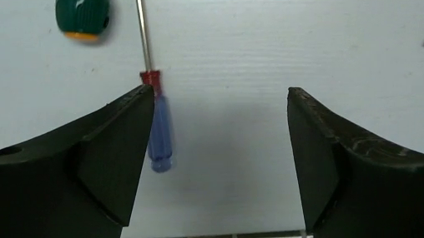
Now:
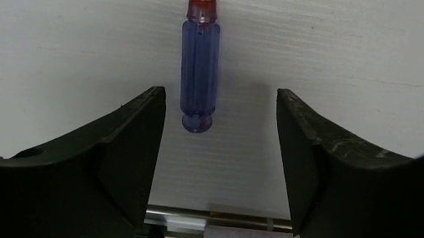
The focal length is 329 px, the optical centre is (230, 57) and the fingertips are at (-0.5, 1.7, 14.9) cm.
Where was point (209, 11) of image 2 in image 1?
[156, 89]
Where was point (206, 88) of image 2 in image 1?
[162, 139]
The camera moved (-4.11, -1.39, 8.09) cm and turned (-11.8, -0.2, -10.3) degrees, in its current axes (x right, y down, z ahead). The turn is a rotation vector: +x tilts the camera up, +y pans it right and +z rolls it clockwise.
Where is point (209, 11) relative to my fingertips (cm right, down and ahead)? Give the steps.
Match in image 1: (156, 89)
Lens distortion: small
Without the rotation = (156, 89) rotated by (11.8, 0.2, 10.3) degrees = (158, 8)
Disparity in x = 158 - 209 = -51 px
Pixels from centre = 158 - 230 = -72 px
Depth = (focal length * move right - pixels from centre * move ahead) / disparity = (329 * (-4.11) - (-72) * 8.09) / (-51) = (-1352.19 - (-582.48)) / (-51) = -769.71 / (-51) = 15.1 cm
Right of the camera = (x - centre x) * depth / focal length = (209 - 230) * 15.1 / 329 = -1.0 cm
Down from the camera = (y - centre y) * depth / focal length = (11 - 57) * 15.1 / 329 = -2.1 cm
Offset = (right, down, depth) - fingertips = (-1.0, -2.1, 15.1) - (-0.5, 1.7, 14.9) = (-0.5, -3.8, 0.2) cm
Would closing now pinch that exact spot? no
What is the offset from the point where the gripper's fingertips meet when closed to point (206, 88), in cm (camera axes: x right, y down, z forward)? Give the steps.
Match in image 1: (162, 139)
Lens distortion: small
Without the rotation = (162, 139) rotated by (11.8, 0.2, 10.3) degrees = (158, 57)
Disparity in x = 158 - 206 = -48 px
Pixels from centre = 158 - 230 = -72 px
Depth = (focal length * move right - pixels from centre * move ahead) / disparity = (329 * (-4.11) - (-72) * 8.09) / (-48) = (-1352.19 - (-582.48)) / (-48) = -769.71 / (-48) = 16.0 cm
Right of the camera = (x - centre x) * depth / focal length = (206 - 230) * 16.0 / 329 = -1.2 cm
Down from the camera = (y - centre y) * depth / focal length = (88 - 57) * 16.0 / 329 = 1.5 cm
Offset = (right, down, depth) - fingertips = (-1.2, 1.5, 16.0) - (-0.5, 1.7, 14.9) = (-0.7, -0.2, 1.1) cm
Would closing now pinch that exact spot? maybe
